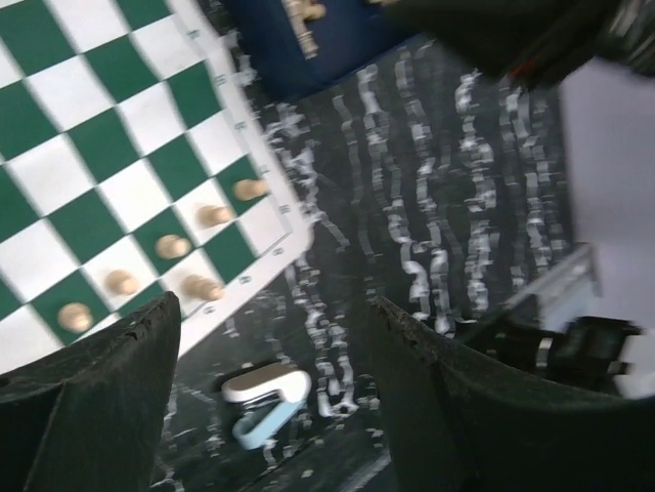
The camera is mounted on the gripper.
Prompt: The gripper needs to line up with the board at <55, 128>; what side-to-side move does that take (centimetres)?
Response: left: 13.2

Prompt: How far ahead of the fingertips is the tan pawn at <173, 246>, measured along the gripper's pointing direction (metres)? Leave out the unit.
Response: 0.106

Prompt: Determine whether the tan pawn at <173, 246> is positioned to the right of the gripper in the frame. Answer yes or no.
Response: no

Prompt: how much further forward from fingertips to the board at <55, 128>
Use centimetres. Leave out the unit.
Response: 14.4

